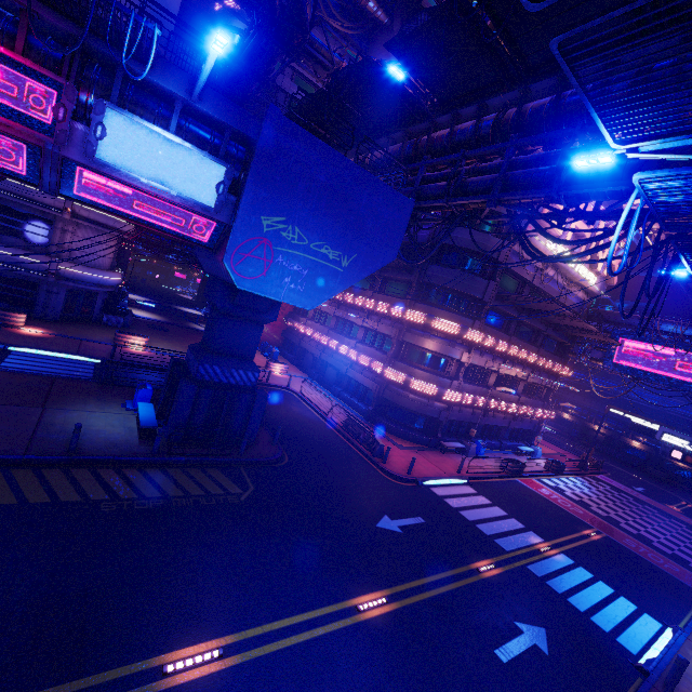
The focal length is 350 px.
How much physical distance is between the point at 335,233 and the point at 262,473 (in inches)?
428

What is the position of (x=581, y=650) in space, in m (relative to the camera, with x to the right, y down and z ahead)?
(7.66, 9.92, 11.27)

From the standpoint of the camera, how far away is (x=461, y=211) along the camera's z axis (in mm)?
16609

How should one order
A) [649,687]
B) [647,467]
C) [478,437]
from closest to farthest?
[649,687] → [478,437] → [647,467]

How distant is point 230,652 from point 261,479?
7.32 meters

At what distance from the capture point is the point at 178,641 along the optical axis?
761 cm

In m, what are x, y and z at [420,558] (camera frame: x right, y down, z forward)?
(2.82, 8.10, 13.19)

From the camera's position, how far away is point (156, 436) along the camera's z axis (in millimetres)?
13742

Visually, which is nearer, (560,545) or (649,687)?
(649,687)

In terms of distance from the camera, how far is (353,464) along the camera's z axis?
19391 mm

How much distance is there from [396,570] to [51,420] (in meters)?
14.5

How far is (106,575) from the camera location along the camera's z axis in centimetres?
852

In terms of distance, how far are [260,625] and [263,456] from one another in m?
8.29

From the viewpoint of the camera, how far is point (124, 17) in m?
31.7

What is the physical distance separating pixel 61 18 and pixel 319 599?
54.7 feet

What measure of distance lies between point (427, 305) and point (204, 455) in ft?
59.1

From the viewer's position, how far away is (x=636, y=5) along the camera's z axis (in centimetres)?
415

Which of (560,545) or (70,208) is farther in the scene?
(70,208)

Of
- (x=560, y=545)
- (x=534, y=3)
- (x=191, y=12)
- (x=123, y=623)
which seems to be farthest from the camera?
(x=191, y=12)

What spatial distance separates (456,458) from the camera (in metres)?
25.7

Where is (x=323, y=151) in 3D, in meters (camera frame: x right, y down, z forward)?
(-0.83, -7.25, 12.93)

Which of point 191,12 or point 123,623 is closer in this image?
point 123,623

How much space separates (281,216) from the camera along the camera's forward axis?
12727 mm
